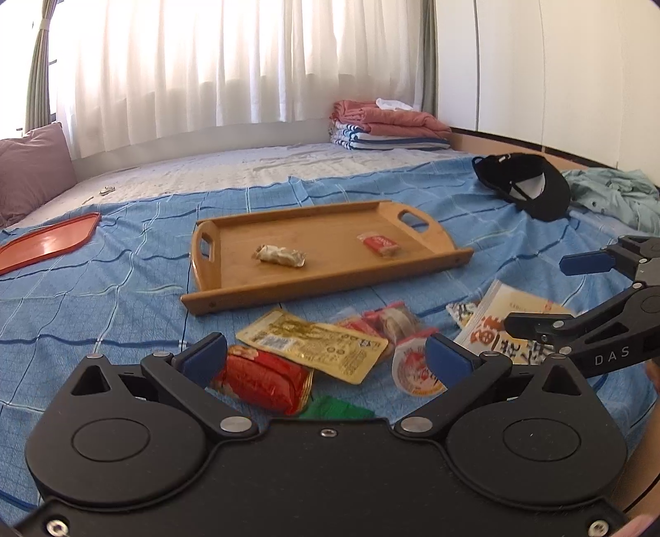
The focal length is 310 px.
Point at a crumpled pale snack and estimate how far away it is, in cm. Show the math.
Position in the image: (279, 256)
Edge pixels: (255, 251), (305, 260)
Size in pixels = √((305 − 255)² + (260 − 251)²) = 51 px
Physical size ≈ 7.0 cm
Distance from the camera = focal length × physical size / size in pixels = 310 × 7.0 / 51 = 42.5 cm
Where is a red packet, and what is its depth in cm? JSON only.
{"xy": [264, 382], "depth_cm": 19.6}
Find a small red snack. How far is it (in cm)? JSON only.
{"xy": [380, 244], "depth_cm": 43.8}
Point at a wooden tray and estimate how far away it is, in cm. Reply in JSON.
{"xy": [330, 279], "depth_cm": 34.8}
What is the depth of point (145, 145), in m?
1.386
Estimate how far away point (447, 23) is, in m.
1.252
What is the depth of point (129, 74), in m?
1.164
